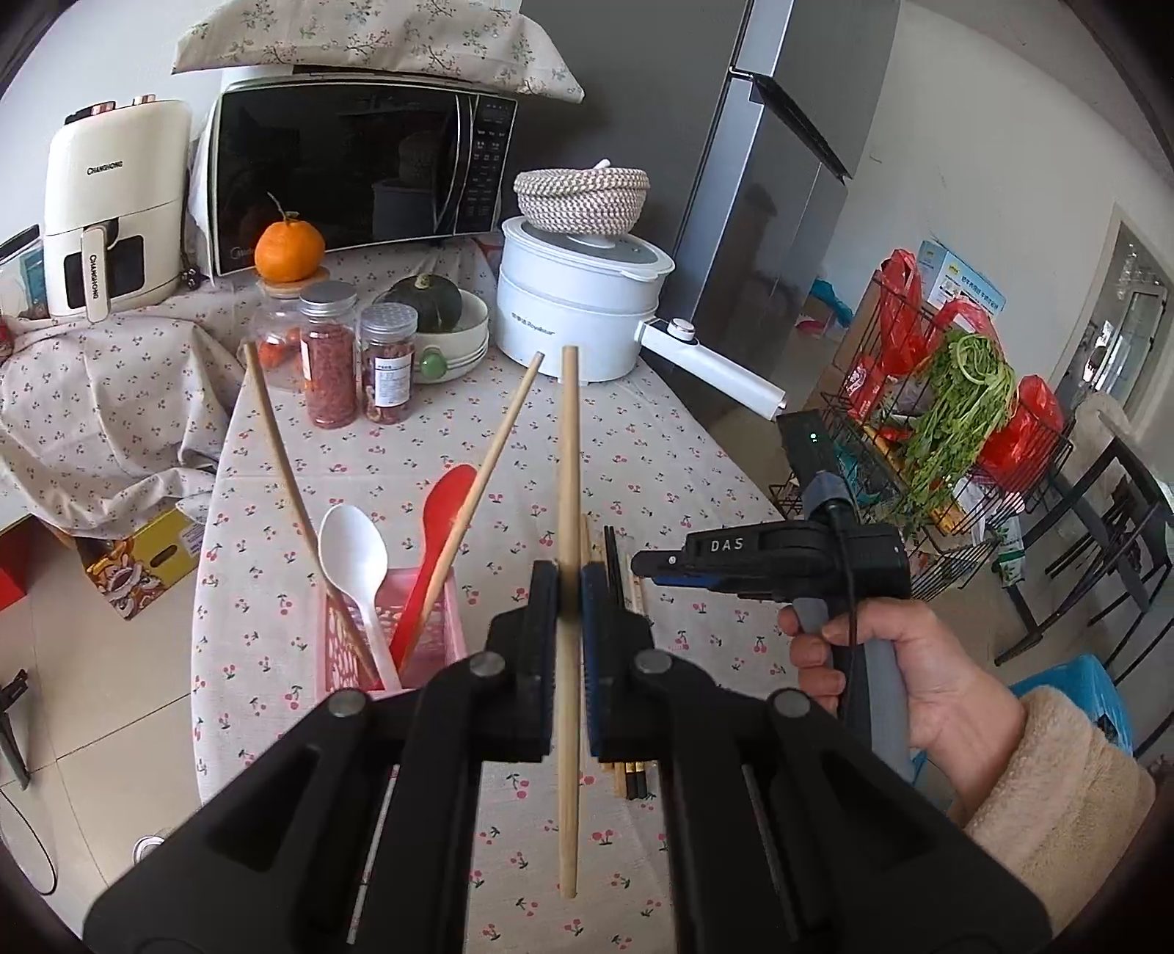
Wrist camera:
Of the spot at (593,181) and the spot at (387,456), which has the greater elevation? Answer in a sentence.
Of the spot at (593,181) and the spot at (387,456), the spot at (593,181) is higher.
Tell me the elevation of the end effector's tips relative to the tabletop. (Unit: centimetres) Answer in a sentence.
To bring its tips level with the tabletop, the hand must descend 19.7 cm.
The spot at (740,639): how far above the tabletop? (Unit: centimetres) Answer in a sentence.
Relative to the tabletop, the height of the spot at (740,639) is 0.0 cm.
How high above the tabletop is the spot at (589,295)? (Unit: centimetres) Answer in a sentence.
Relative to the tabletop, the height of the spot at (589,295) is 13.3 cm.
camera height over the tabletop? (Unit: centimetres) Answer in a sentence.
The lens's height over the tabletop is 30.6 cm.
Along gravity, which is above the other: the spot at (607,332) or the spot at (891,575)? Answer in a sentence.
The one that's higher is the spot at (891,575).
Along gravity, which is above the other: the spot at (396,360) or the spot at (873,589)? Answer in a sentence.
Of the spot at (396,360) and the spot at (873,589), the spot at (873,589) is higher.
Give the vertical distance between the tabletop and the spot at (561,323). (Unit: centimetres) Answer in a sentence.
Measured up from the tabletop, the spot at (561,323) is at 9.0 cm.
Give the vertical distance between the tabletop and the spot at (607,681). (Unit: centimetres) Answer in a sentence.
The spot at (607,681) is 23.2 cm above the tabletop.
